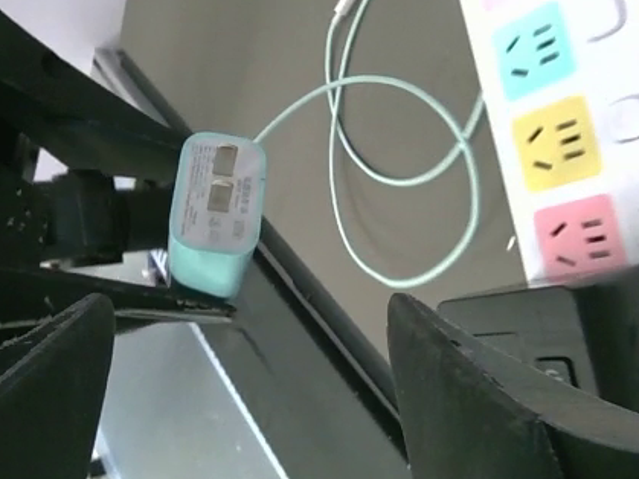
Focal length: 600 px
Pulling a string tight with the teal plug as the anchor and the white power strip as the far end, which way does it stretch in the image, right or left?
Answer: right
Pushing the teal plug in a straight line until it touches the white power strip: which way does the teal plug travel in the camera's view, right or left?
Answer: right
